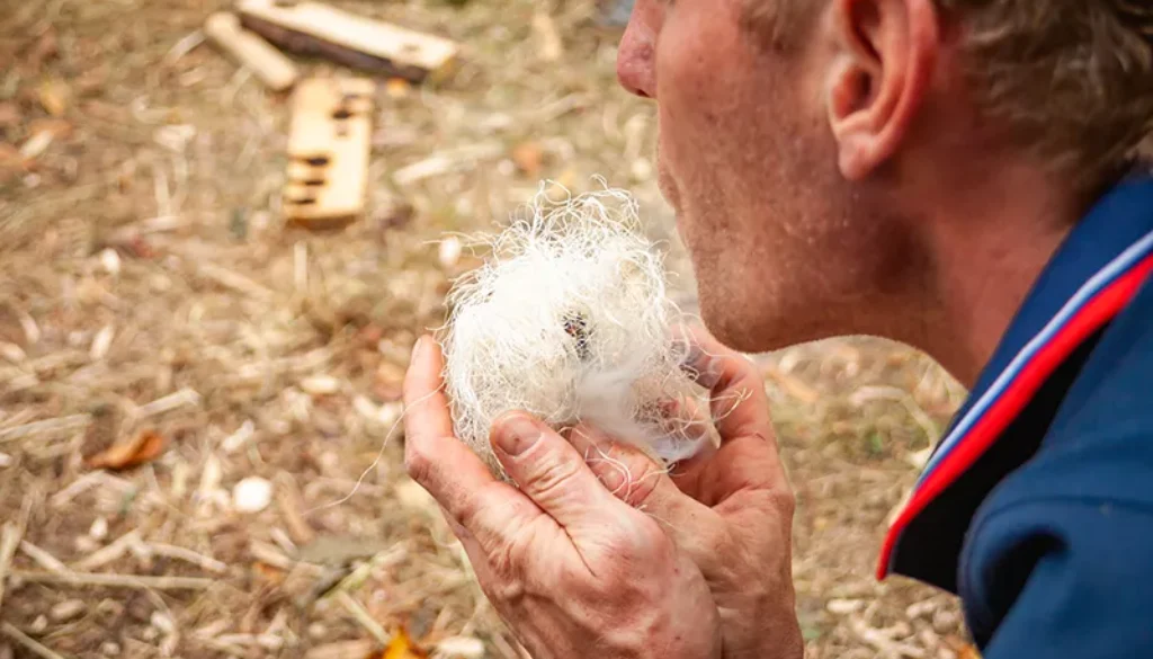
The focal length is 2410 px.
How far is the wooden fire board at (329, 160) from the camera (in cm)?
139.8
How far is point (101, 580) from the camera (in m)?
1.035
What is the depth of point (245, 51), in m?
1.572
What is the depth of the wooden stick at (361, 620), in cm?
103.1
